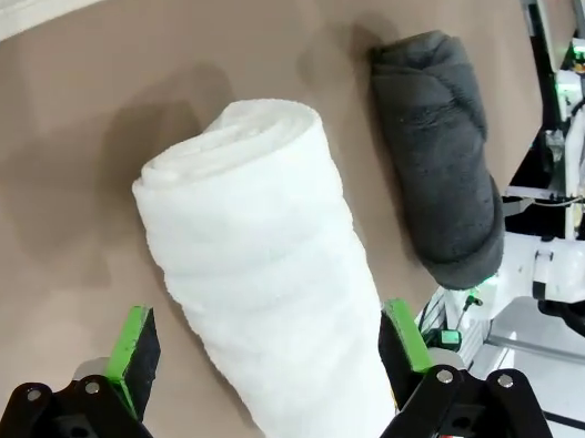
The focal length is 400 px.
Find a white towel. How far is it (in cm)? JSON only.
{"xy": [263, 263], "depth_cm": 14.8}
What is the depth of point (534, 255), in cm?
58.1
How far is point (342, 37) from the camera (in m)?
0.262
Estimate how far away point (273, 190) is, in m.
0.140
